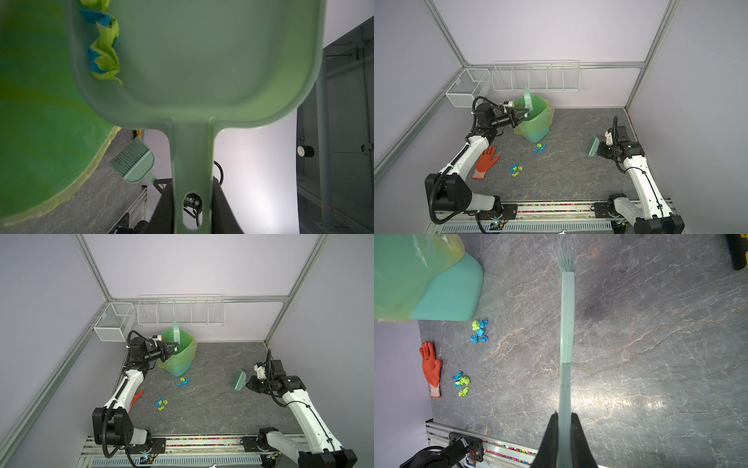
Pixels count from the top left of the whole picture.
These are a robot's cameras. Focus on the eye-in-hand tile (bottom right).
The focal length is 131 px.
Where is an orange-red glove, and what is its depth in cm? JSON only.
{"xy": [431, 368], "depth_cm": 53.2}
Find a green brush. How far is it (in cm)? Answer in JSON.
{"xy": [567, 315], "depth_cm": 9.7}
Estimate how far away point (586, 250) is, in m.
0.259
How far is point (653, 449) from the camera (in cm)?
23.4
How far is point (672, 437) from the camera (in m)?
0.222
